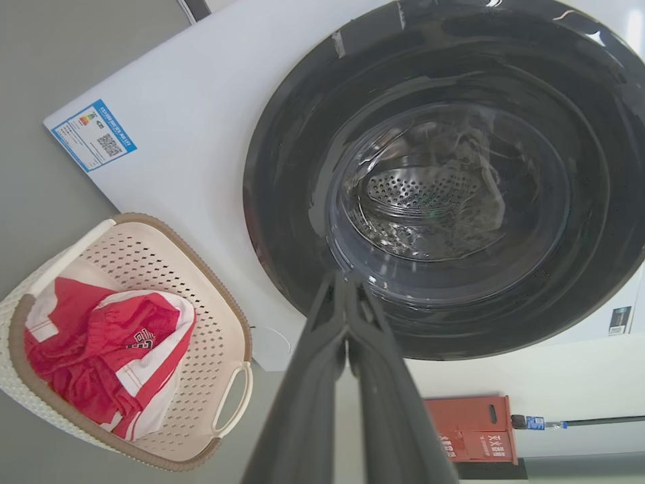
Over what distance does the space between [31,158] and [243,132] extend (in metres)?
0.285

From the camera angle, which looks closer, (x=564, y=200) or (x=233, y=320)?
(x=564, y=200)

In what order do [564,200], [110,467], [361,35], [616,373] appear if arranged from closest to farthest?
[361,35], [564,200], [110,467], [616,373]

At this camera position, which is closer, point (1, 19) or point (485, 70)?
point (485, 70)

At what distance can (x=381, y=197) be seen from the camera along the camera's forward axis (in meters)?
0.445

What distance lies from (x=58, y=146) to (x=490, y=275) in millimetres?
629

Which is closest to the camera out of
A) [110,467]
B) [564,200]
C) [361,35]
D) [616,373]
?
[361,35]

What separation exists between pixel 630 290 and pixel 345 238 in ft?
1.316

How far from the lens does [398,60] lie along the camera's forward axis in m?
0.282

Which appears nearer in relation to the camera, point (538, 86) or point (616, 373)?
point (538, 86)

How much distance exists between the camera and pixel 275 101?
12.73 inches

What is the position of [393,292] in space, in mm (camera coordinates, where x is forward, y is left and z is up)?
(495, -108, -77)

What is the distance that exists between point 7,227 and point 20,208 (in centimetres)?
2.9

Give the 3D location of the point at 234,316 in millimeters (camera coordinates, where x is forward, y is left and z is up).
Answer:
(523, 136, -116)

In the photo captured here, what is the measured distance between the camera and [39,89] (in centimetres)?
44.4

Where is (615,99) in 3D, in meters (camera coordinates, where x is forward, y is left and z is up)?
(0.263, -0.266, 0.129)

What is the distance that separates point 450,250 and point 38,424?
1.832 ft

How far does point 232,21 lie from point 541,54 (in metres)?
0.281

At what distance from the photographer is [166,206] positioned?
1.548 feet

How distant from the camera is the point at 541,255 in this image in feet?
1.334

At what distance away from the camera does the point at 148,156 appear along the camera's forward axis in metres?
0.422

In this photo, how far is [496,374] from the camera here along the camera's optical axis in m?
1.207

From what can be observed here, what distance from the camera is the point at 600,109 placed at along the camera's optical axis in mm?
273
